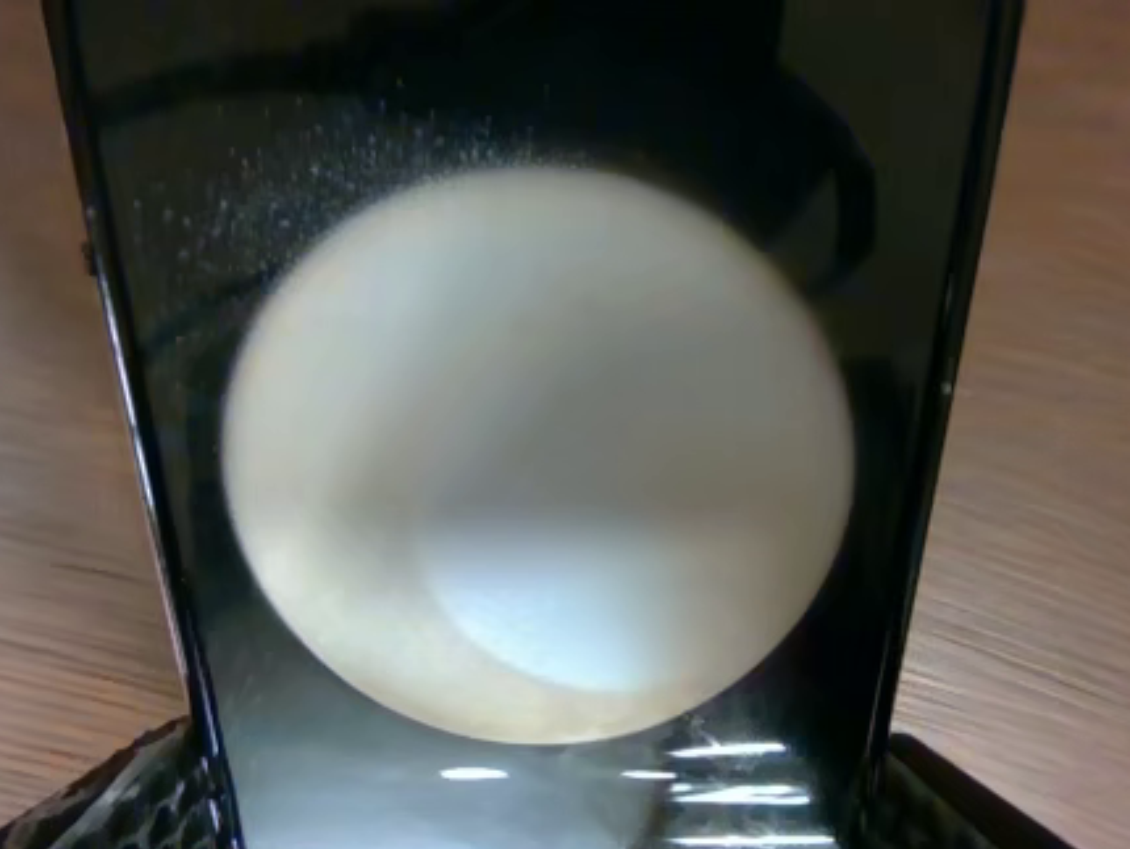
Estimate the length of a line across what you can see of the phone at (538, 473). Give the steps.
True size ≈ 7.1 cm
Edge pixels: (140, 473), (934, 473)
Size in the image = 934 − 140 = 794 px
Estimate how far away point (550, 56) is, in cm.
6.3
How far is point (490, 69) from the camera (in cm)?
6.3
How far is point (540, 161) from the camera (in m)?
0.07
